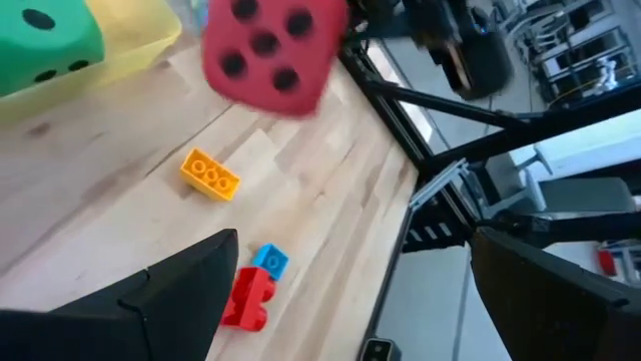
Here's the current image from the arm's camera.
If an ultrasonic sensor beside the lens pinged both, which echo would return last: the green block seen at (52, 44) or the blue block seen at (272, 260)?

the blue block

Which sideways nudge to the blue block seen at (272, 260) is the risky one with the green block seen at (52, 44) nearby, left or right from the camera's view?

left

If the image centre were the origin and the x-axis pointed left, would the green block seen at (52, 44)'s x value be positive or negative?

positive

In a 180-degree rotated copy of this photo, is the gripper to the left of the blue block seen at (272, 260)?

yes

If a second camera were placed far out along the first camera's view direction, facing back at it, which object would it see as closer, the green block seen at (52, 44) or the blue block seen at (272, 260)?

the blue block

